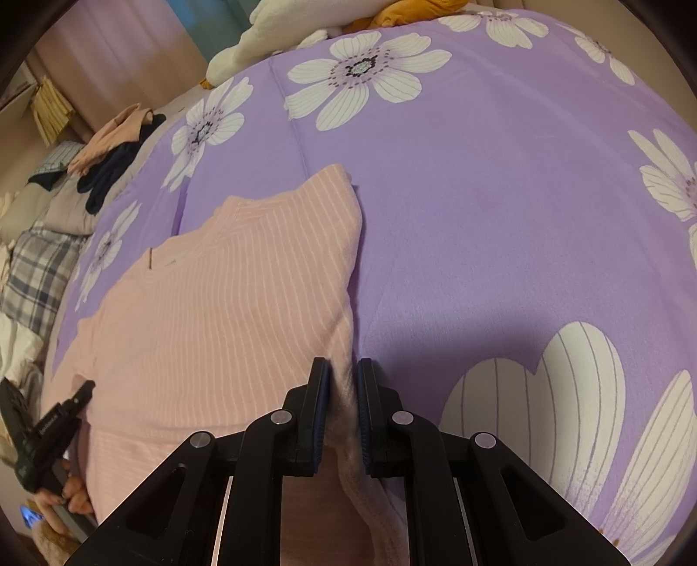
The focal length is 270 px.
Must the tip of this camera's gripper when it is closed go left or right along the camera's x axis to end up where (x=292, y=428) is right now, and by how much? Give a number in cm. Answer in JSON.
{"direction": "left", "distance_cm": 1.7}

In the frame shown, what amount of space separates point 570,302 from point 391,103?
23.3cm

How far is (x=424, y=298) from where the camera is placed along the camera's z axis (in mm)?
119

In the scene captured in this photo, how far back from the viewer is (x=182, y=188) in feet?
1.010

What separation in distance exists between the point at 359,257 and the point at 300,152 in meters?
0.153

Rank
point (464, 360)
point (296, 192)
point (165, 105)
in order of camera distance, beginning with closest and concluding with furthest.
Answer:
point (464, 360) < point (296, 192) < point (165, 105)

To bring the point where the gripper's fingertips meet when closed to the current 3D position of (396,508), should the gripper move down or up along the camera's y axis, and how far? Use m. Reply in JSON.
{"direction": "down", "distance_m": 0.044}

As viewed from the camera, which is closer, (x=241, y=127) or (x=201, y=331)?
(x=201, y=331)

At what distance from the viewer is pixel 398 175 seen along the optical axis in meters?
0.164

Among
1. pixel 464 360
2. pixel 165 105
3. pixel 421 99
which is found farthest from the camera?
pixel 165 105

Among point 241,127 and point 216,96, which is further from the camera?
point 216,96

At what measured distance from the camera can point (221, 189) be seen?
0.251 metres

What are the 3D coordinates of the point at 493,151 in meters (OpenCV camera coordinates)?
(0.099, -0.101, 0.144)

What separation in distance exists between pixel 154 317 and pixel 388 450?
0.201 m

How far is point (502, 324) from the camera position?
0.100m

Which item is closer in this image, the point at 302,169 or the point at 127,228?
the point at 302,169

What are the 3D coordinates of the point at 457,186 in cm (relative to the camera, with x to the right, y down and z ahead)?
(6.5, -6.7, 14.2)

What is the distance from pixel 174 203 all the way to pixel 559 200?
412 millimetres

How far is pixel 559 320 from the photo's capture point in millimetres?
89

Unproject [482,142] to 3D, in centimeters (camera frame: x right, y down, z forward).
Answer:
(9.6, -11.2, 15.1)

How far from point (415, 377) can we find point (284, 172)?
0.203 m

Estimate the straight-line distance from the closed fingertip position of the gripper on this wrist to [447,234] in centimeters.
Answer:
8.7

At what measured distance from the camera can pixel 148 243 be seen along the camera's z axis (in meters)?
0.276

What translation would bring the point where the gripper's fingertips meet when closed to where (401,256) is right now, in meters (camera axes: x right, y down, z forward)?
(0.026, -0.058, 0.005)

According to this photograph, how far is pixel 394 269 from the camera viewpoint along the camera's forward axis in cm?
13.2

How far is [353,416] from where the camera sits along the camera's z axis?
95mm

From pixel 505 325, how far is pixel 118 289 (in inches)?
14.81
